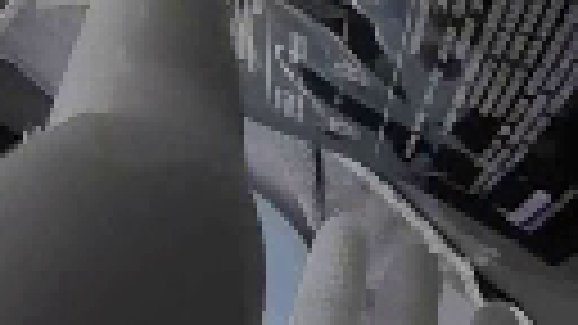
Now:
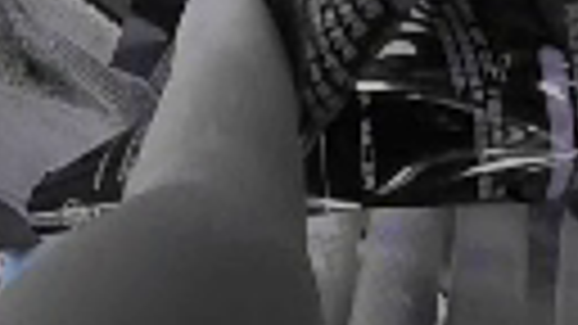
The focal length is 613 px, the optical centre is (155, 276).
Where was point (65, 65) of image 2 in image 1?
out of view
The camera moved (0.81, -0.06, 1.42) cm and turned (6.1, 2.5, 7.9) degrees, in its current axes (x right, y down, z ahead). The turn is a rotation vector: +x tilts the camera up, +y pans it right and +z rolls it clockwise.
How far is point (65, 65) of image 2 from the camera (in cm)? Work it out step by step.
In image 1: out of view, so can't triangulate
Depth ≈ 18.7 cm
